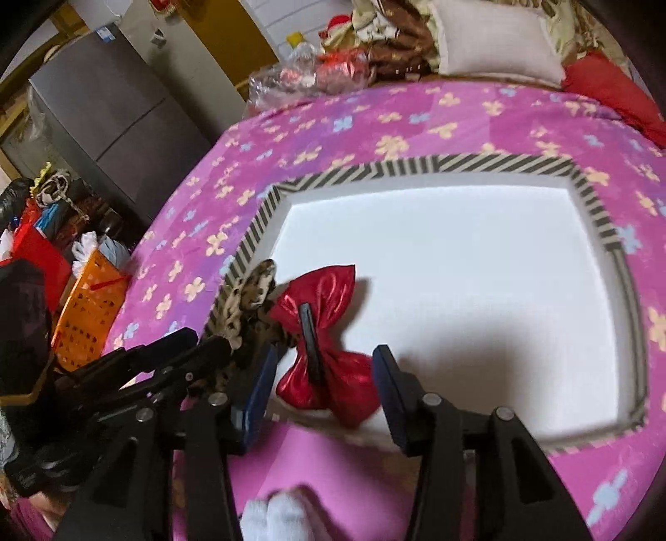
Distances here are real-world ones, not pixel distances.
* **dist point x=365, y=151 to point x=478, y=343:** 28.2 centimetres
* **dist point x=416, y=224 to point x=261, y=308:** 14.8 centimetres
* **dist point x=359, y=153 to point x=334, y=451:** 34.0 centimetres
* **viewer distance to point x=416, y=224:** 20.7 centimetres
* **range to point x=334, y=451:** 14.2 centimetres
